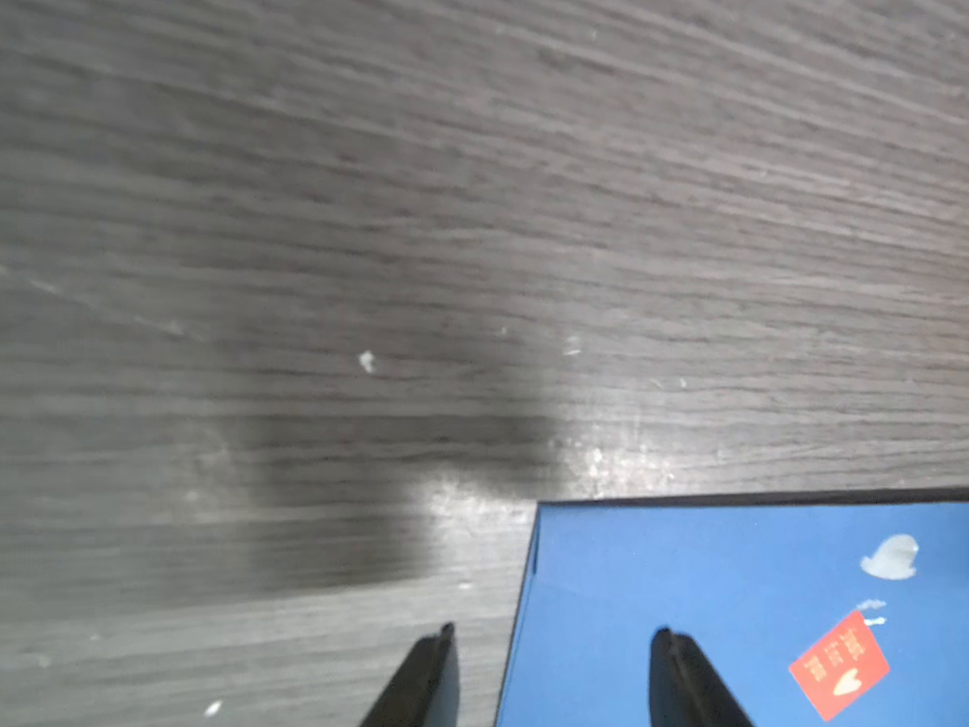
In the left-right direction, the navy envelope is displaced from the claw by 2.1 inches right.
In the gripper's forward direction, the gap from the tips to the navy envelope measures 1.5 inches.
